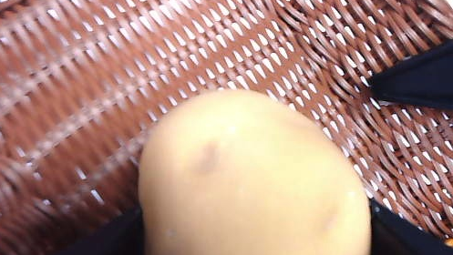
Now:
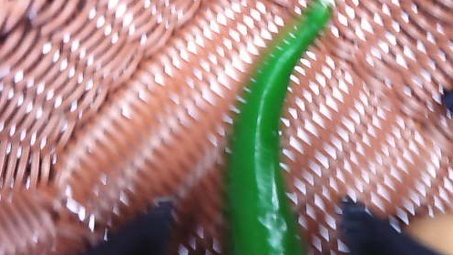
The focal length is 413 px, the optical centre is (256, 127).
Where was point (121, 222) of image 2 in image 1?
on the gripper
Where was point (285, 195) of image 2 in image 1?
moved
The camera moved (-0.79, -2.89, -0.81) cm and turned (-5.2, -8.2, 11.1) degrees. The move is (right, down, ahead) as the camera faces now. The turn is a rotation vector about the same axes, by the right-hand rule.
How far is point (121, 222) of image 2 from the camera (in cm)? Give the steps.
Match in image 1: it moves with the camera, so can't triangulate
Depth ~ 11.0 cm
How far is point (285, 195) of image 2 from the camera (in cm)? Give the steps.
Match in image 1: it moved, so can't triangulate
Depth ~ 15.3 cm
